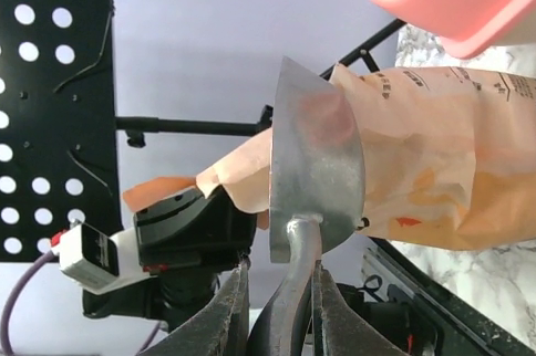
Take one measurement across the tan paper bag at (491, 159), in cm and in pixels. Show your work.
Physical span ≈ 12.2 cm
Opposite edges: (491, 246), (492, 72)
Span in the image = √((492 - 491)² + (246 - 72)²) = 174 px
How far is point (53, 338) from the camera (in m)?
0.852
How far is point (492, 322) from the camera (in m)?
0.415
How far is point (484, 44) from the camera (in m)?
0.299
